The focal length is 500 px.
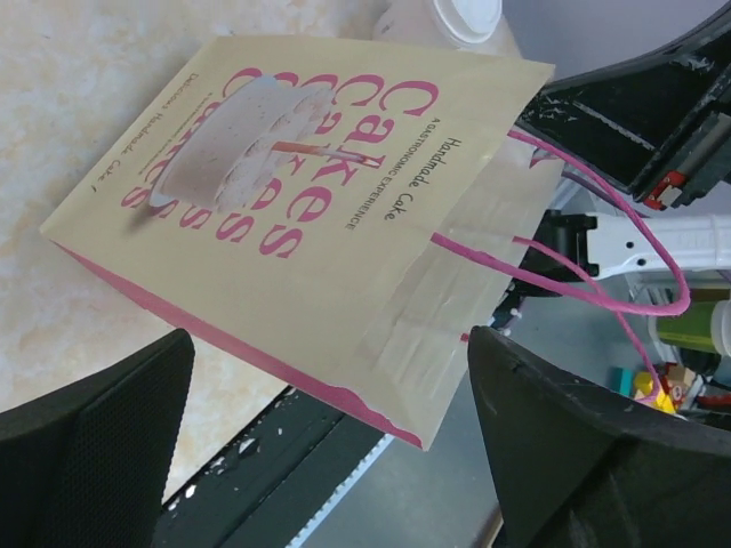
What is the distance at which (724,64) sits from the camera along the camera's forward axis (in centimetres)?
22.6

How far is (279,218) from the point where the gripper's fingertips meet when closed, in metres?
0.109

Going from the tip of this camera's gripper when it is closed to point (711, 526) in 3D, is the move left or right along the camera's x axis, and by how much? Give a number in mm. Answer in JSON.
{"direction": "right", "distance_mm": 51}

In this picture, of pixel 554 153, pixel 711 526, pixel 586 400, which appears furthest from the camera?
pixel 554 153

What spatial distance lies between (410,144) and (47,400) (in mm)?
199

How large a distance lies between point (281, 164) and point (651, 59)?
0.612 ft

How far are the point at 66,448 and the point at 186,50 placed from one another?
435mm

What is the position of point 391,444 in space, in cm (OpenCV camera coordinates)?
(2.7, 18.8, 54.6)

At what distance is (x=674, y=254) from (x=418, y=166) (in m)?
0.350

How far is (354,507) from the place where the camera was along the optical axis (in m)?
0.516

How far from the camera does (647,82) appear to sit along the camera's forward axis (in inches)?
9.57

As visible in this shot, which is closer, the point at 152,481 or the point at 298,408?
the point at 152,481

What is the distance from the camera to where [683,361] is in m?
0.907

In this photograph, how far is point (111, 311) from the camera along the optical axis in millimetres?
389

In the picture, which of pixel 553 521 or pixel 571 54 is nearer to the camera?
pixel 553 521

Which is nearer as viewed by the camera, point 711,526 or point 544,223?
point 711,526

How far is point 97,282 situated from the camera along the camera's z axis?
1.258 ft

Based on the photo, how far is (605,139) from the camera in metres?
0.264

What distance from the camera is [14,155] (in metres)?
0.351

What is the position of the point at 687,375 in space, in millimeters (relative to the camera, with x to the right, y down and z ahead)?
(530, 167, 849)

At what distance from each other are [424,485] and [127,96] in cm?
50.5

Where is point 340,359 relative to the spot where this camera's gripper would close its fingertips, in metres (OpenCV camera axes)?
(0.001, 0.013, 0.039)

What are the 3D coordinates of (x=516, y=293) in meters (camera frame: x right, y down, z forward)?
(0.194, 0.026, 0.653)

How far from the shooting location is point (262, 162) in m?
0.275

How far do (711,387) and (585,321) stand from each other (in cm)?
40.3

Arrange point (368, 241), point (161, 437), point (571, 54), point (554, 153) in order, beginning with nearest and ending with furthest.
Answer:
point (161, 437) → point (368, 241) → point (554, 153) → point (571, 54)

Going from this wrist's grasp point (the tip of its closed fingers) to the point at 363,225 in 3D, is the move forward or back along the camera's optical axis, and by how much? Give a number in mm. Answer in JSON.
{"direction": "forward", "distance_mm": 74}
